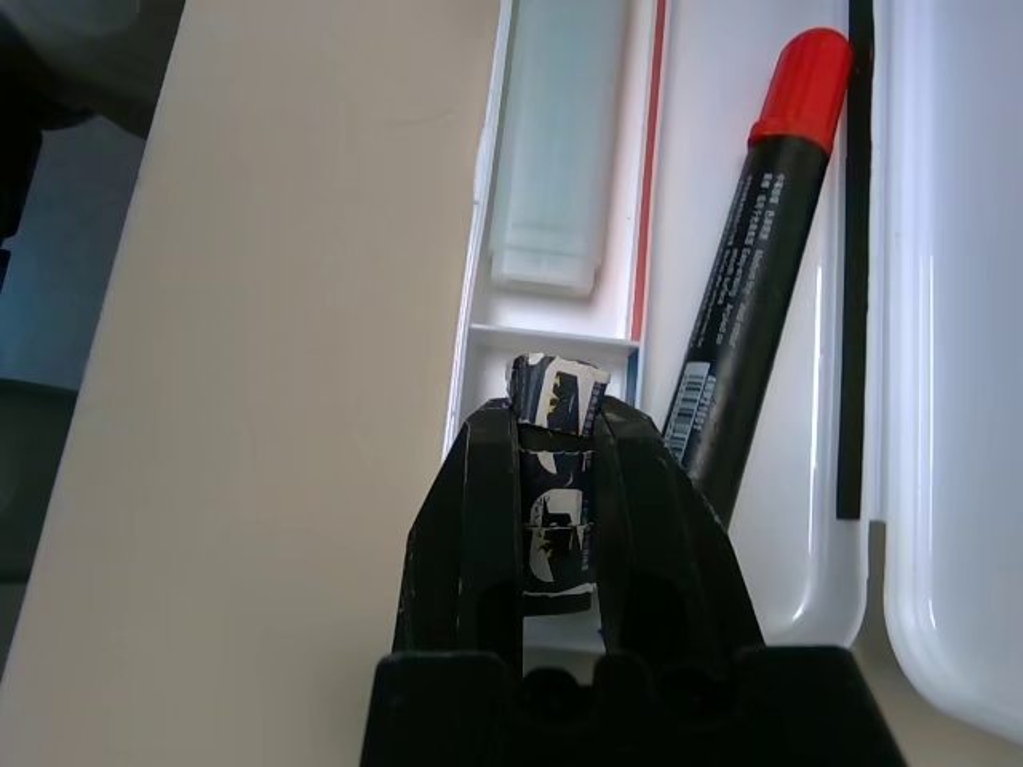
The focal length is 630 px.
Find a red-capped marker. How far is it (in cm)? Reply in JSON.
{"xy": [740, 320], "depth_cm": 12.9}
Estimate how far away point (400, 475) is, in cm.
13.9
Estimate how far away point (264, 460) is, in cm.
13.9
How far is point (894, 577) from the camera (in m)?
0.120
